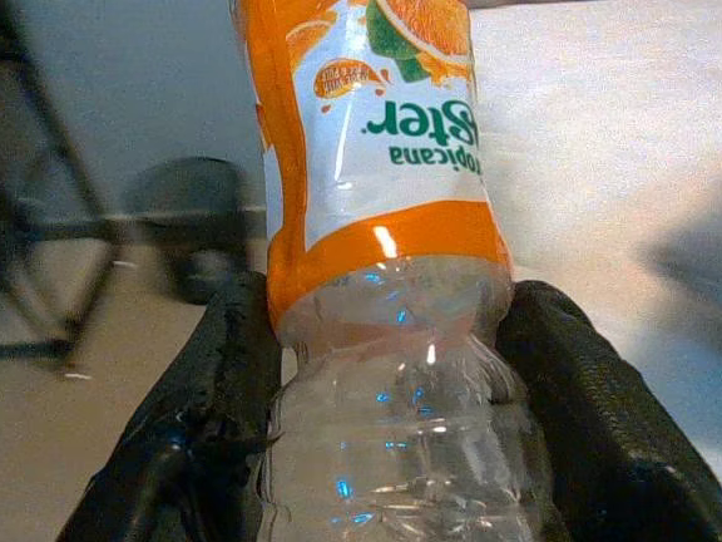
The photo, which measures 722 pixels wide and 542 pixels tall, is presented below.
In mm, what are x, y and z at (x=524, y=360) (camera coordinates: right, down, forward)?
(26, 14, 81)

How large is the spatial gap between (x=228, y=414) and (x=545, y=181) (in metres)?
0.433

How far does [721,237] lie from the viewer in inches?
8.75

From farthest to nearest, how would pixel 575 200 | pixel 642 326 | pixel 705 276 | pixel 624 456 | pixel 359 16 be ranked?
1. pixel 575 200
2. pixel 642 326
3. pixel 705 276
4. pixel 359 16
5. pixel 624 456

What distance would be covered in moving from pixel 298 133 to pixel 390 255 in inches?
1.06

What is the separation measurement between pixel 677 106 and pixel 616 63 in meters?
0.108

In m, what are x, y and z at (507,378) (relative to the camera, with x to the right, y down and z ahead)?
(0.021, 0.016, 0.075)

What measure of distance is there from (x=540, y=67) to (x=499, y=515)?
0.622 meters

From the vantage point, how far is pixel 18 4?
896 millimetres

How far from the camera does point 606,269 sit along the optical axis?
367 millimetres

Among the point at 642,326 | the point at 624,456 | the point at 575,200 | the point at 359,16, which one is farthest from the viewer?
the point at 575,200

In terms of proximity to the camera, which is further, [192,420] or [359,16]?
[359,16]

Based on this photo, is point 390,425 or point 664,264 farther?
point 664,264

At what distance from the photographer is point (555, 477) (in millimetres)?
71

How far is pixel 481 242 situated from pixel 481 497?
36mm

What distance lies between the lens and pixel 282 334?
0.082 meters

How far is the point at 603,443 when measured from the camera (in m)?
0.063

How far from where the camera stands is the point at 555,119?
1.674 ft

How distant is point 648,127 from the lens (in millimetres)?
482

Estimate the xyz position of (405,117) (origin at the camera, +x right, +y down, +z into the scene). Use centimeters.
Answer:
(0.7, -2.5, 8.2)

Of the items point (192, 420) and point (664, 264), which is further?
point (664, 264)

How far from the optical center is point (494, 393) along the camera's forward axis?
0.072m
